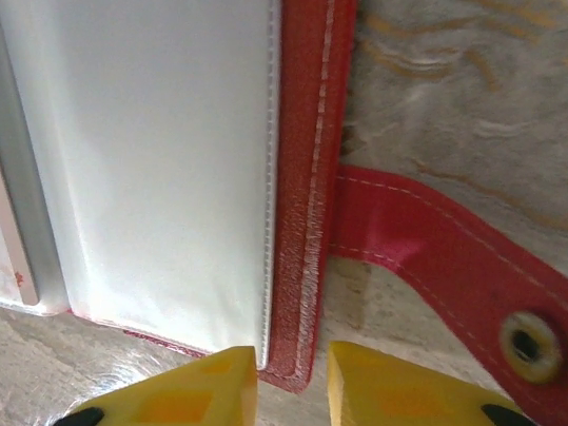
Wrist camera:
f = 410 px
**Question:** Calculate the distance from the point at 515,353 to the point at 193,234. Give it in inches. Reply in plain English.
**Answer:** The distance is about 2.8 inches.

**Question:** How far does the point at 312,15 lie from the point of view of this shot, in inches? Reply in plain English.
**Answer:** About 2.7 inches.

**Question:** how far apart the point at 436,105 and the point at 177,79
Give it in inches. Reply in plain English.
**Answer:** Around 1.9 inches, point to point.

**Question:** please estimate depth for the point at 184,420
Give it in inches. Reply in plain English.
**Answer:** That's 2.9 inches.

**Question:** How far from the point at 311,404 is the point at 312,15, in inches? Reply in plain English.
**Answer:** 4.0 inches

